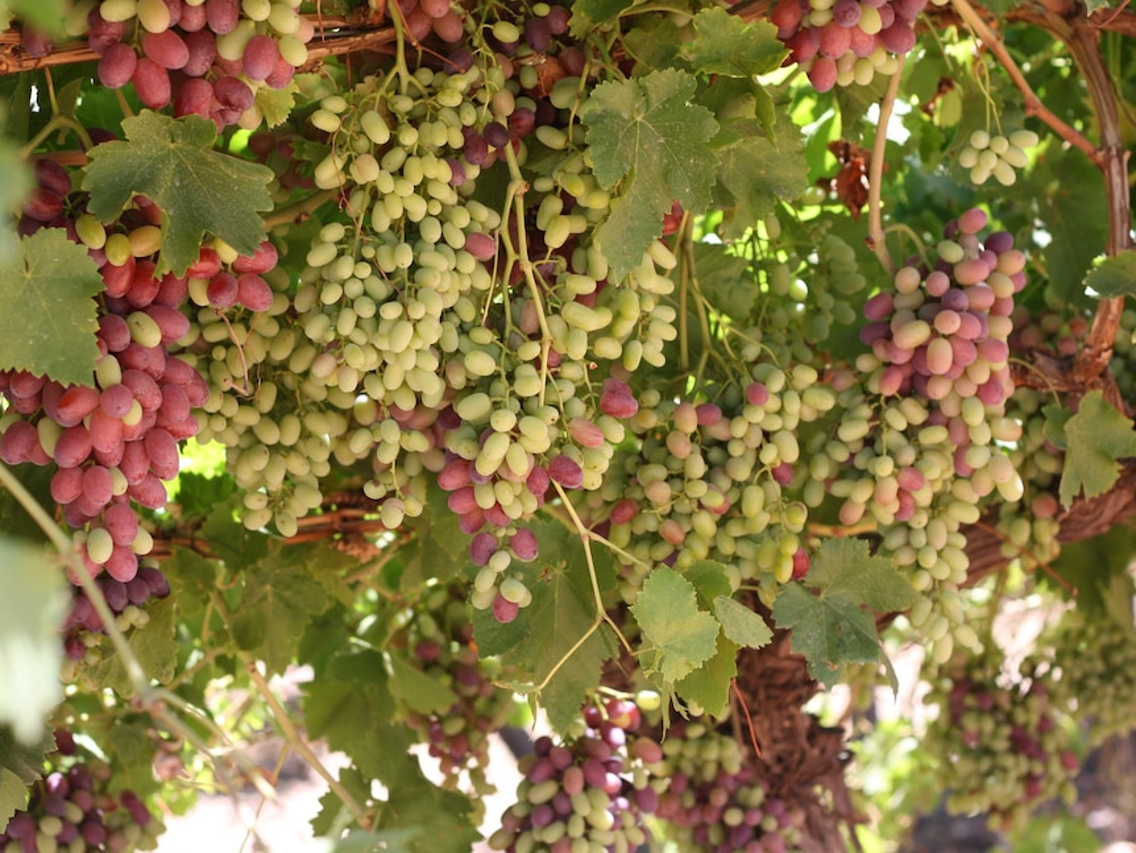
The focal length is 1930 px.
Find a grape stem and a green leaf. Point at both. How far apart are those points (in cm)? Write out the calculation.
Grape stem: pixel (878, 173), depth ≈ 143.4 cm
Green leaf: pixel (555, 625), depth ≈ 137.1 cm
Offset across the image ≈ 40.8 cm
Depth offset = 143.4 - 137.1 = 6.3 cm
Distance = sqrt(offset across the image^2 + depth offset^2) = sqrt(40.8^2 + 6.3^2) = 41.3 cm
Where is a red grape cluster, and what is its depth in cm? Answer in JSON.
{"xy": [467, 684], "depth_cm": 180.0}
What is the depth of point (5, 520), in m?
1.30
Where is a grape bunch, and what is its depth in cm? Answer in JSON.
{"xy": [718, 480], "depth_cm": 137.9}
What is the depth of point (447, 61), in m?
1.26
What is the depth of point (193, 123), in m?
1.16
